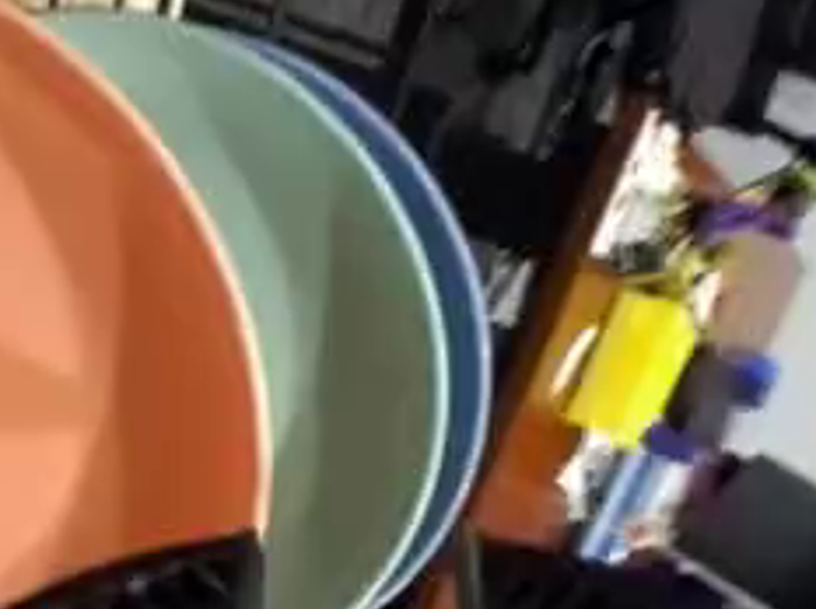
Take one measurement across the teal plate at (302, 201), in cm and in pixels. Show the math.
Physical size ≈ 14.3 cm
Opposite edges: (200, 28), (384, 583)
Size in the image = √((384 - 200)² + (583 - 28)²) = 585 px
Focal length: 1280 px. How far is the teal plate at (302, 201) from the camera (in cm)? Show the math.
Depth = focal length × physical size / size in the image = 1280 × 14.3 / 585 = 31.3 cm
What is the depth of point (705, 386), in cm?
275.8
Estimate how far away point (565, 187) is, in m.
1.546
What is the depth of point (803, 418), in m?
4.525
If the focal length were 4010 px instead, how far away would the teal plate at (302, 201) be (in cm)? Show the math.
Depth = focal length × physical size / size in the image = 4010 × 14.3 / 585 = 98.0 cm
